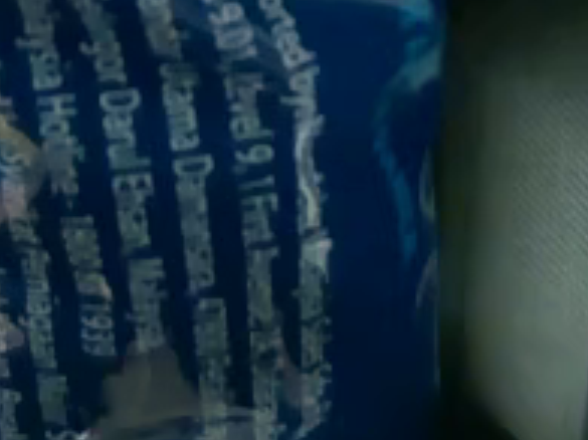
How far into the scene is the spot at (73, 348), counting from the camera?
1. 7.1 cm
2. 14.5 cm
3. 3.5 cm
1. 7.1 cm
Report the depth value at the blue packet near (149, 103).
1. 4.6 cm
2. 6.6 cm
2. 6.6 cm
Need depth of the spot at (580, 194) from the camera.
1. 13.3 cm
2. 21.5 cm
1. 13.3 cm
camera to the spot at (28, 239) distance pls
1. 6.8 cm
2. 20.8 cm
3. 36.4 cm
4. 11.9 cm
1. 6.8 cm
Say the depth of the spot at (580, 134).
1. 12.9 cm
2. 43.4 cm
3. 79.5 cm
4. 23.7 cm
1. 12.9 cm
